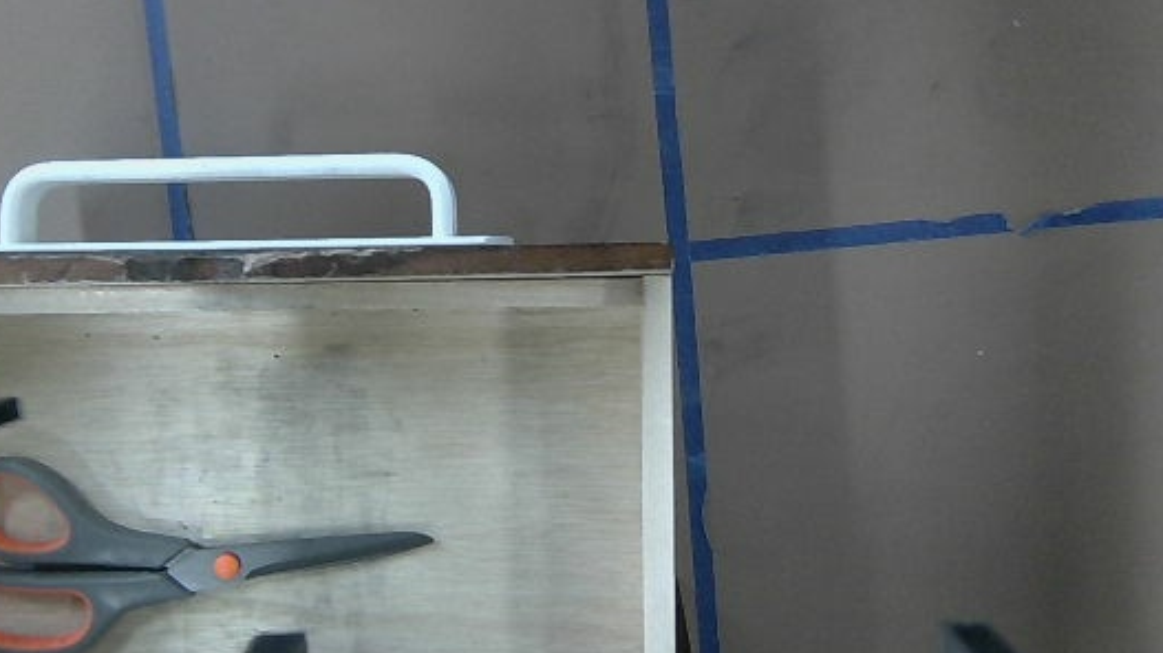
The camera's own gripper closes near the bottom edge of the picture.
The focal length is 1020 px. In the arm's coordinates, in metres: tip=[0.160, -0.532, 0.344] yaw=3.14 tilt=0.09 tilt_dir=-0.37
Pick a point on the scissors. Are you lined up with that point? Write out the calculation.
Scissors: pixel (89, 570)
Spot straight below the gripper: (623, 392)
Gap right in the picture ≈ -0.206 m
Gap up in the picture ≈ -0.066 m
Picture right, in the arm's axes = (cos(yaw), sin(yaw)) = (cos(3.14), sin(3.14)) = (-1.000, 0.002)
Picture up, in the arm's axes = (-sin(yaw), cos(yaw)) = (-0.002, -1.000)
Move = gap right × picture right + gap up × picture up = -0.206 × (-1.000, 0.002) + (-0.066) × (-0.002, -1.000) = (0.206, 0.066) m
Target = tip + move = (0.160, -0.532) + (0.206, 0.066) = (0.366, -0.466) m
Length of the move = √(0.206² + 0.066²) = 0.216 m
Lined up (within 0.02 m)? 0.216 ≥ 0.02, so no
